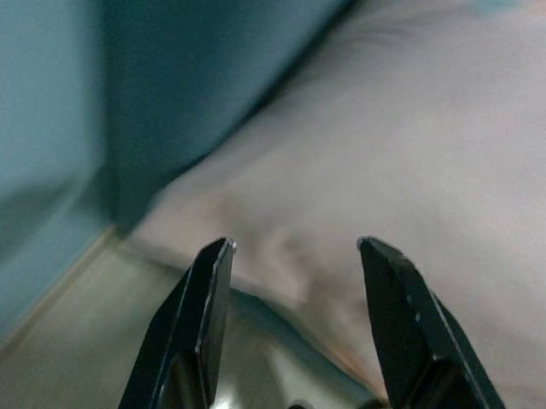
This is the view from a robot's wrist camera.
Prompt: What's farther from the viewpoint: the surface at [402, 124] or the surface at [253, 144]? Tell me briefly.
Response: Probably the surface at [253, 144].

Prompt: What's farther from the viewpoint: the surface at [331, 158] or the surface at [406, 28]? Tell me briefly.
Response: Probably the surface at [406, 28].

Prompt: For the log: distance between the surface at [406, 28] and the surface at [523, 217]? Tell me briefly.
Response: About 14.9 centimetres apart.

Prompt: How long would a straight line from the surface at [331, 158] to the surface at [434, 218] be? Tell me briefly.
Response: Around 6.3 centimetres.

